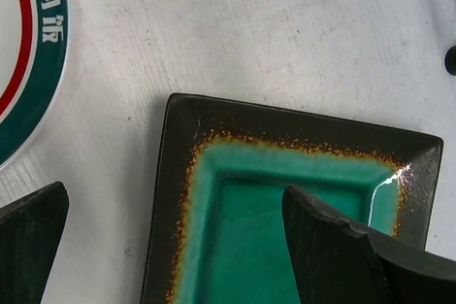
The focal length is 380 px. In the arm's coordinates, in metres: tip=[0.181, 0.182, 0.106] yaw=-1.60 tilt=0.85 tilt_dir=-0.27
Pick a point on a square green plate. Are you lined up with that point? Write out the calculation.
Square green plate: at (267, 244)
Spot straight below the gripper: (141, 166)
Offset right in the image ≈ 0.084 m
Offset up in the image ≈ -0.054 m
Image right, in the arm's axes = (cos(yaw), sin(yaw)) = (cos(-1.60), sin(-1.60)) = (-0.029, -1.000)
Image up, in the arm's axes = (-sin(yaw), cos(yaw)) = (1.000, -0.029)
Move = offset right × image right + offset up × image up = 0.084 × (-0.029, -1.000) + (-0.054) × (1.000, -0.029) = (-0.056, -0.082) m
Goal = tip + move = (0.181, 0.182) + (-0.056, -0.082) = (0.125, 0.100) m
Length of the move = √((-0.056)² + (-0.082)²) = 0.099 m
Lined up (within 0.02 m)? 0.099 ≥ 0.02, so no
